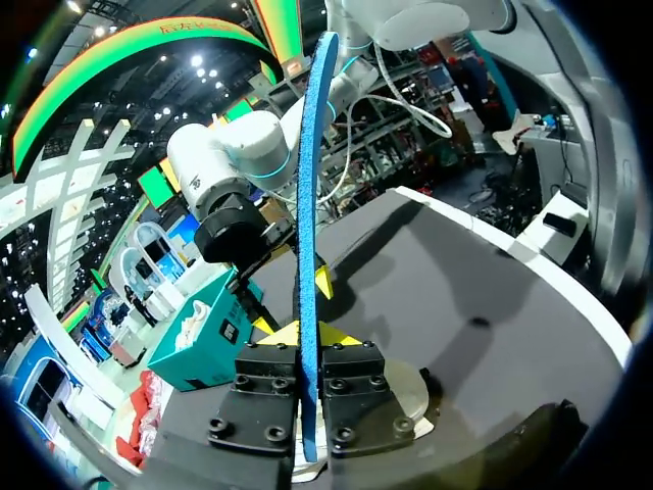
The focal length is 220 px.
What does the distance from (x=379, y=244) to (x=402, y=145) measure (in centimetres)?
198.0

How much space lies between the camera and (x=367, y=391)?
0.068 metres

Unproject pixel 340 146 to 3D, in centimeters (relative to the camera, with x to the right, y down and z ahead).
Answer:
(23.0, -95.7, 199.4)

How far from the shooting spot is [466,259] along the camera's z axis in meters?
0.333

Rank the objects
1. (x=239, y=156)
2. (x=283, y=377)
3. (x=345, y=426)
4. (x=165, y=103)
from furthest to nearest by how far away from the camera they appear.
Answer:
1. (x=165, y=103)
2. (x=239, y=156)
3. (x=283, y=377)
4. (x=345, y=426)

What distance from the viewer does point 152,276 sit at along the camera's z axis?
4.592 metres

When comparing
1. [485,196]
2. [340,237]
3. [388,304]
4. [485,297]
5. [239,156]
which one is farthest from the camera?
[485,196]

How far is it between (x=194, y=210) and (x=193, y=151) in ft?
0.334

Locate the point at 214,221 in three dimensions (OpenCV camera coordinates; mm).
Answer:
(-107, -23, 209)

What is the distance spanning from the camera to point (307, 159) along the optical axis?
8.7 centimetres

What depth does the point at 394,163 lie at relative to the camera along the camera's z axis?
2200mm

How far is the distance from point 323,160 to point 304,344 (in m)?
2.140

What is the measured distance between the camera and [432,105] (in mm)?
1774

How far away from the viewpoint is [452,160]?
6.798 ft

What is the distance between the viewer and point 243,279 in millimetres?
281

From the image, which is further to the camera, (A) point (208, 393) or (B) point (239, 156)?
(A) point (208, 393)

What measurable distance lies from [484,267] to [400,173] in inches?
86.82

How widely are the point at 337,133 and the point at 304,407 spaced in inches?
87.06

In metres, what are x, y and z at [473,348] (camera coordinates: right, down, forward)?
(0.207, 0.140, 0.204)

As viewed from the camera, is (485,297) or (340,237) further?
(340,237)

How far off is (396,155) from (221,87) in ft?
20.278

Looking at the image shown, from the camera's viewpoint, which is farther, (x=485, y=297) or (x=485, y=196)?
(x=485, y=196)

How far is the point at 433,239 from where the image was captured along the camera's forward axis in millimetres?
446
